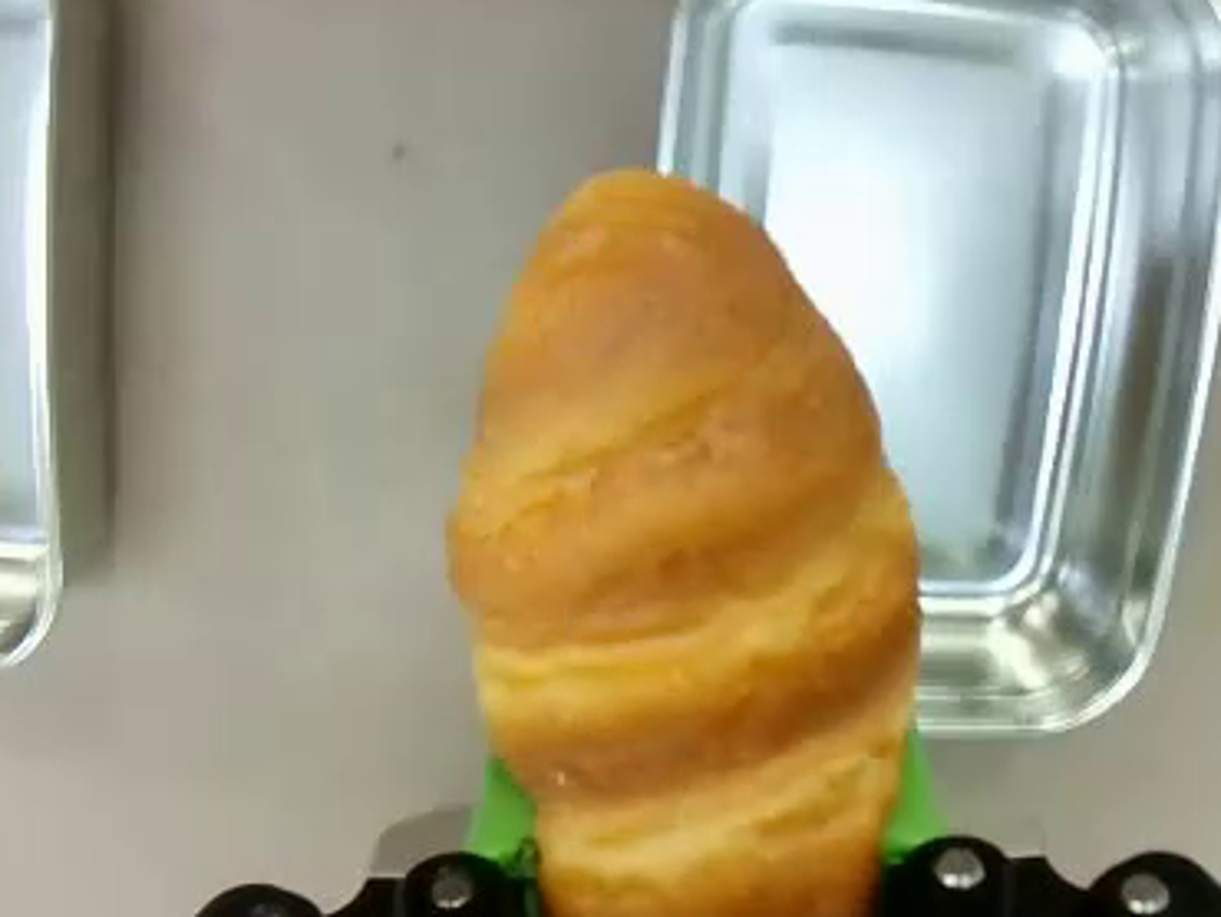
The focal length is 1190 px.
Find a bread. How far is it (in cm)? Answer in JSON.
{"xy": [684, 536], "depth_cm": 10.4}
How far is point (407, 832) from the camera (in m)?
0.327
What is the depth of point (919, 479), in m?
0.313
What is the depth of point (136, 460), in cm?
30.7
